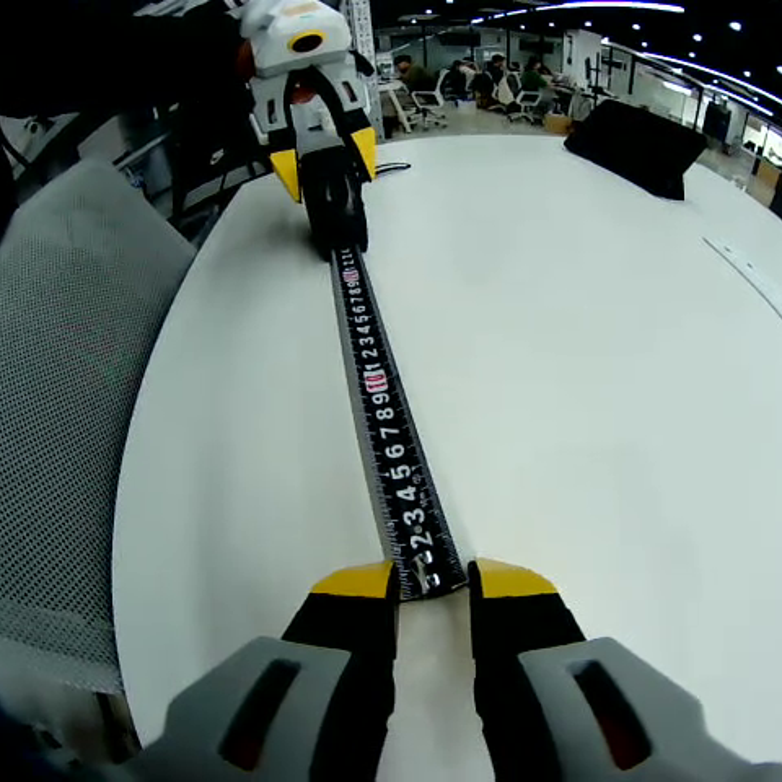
Hey, how wide's the tape measure at (408, 512), in centimetres?
=> 2.6 cm.
depth of the tape measure at (408, 512)
Options: 6.8 cm | 13.1 cm
=> 13.1 cm
